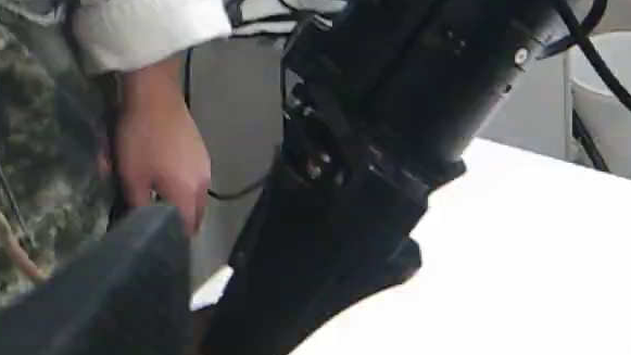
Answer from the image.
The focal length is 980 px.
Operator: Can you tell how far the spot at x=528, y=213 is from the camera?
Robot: Around 32.4 in.
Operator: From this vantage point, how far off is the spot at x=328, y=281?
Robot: Around 14.7 in.
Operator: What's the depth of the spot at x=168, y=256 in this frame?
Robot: Around 4.5 in.
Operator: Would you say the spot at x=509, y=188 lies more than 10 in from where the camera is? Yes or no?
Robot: Yes.
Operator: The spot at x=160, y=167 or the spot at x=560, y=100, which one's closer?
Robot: The spot at x=160, y=167.
